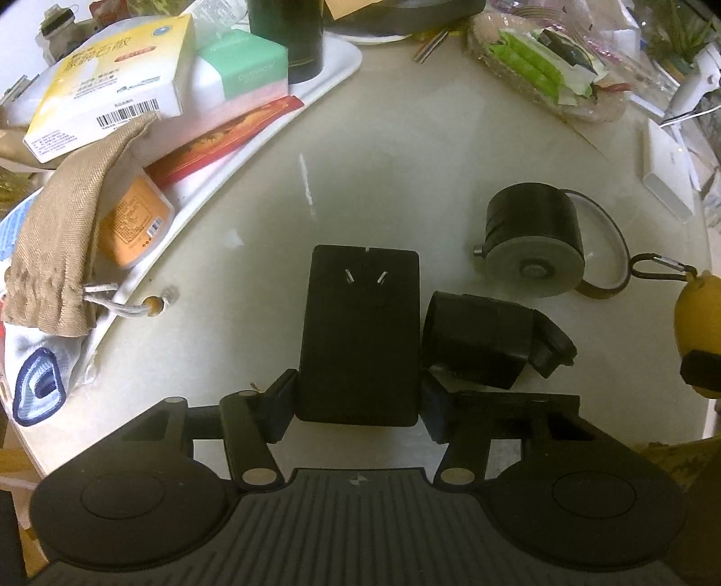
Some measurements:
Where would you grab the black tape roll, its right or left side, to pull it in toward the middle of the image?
left
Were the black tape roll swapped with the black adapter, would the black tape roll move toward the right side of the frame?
no
